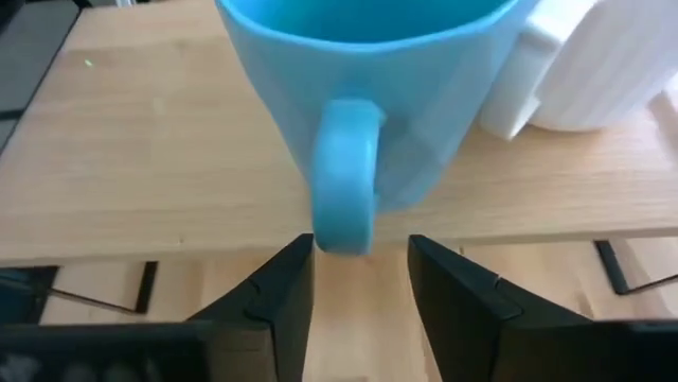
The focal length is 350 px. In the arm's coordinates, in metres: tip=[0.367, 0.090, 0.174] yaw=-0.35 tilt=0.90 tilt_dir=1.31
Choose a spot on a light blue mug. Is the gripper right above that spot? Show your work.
Light blue mug: at (364, 79)
Spot straight below the gripper: (370, 247)
Offset right in the image ≈ 0.002 m
Offset up in the image ≈ 0.019 m
Image right, in the arm's axes = (cos(yaw), sin(yaw)) = (cos(-0.35), sin(-0.35)) = (0.939, -0.343)
Image up, in the arm's axes = (-sin(yaw), cos(yaw)) = (0.343, 0.939)
Move = offset right * image right + offset up * image up = 0.002 * (0.939, -0.343) + 0.019 * (0.343, 0.939) = (0.008, 0.017) m
Goal = tip + move = (0.367, 0.090) + (0.008, 0.017) = (0.375, 0.107) m
Distance to move = sqrt(0.008^2 + 0.017^2) = 0.019 m
Lined up (within 0.02 m)? 0.019 < 0.02, so yes
